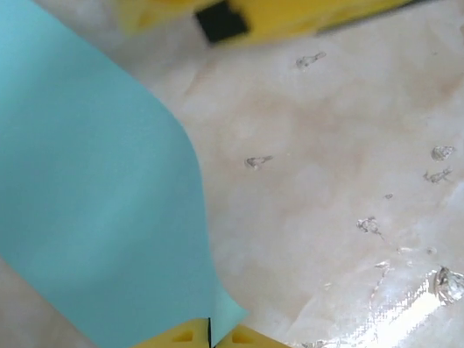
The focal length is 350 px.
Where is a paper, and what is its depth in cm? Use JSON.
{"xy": [65, 166], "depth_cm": 15.0}
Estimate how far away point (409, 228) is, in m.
0.147
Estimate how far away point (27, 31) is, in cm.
15.9
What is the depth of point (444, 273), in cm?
14.4
